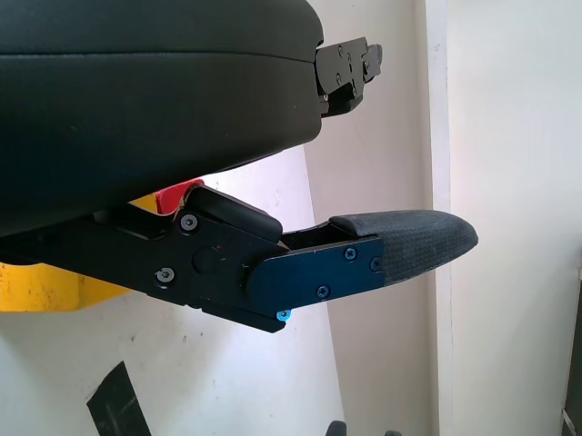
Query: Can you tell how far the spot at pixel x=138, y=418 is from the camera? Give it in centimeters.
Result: 21.6 cm.
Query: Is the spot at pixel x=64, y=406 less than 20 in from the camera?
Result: Yes.
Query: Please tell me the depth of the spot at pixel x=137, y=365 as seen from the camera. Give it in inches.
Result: 8.6 in.
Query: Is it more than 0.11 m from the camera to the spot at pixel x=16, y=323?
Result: Yes.
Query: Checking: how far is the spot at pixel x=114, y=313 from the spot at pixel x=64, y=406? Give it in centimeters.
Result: 5.1 cm.
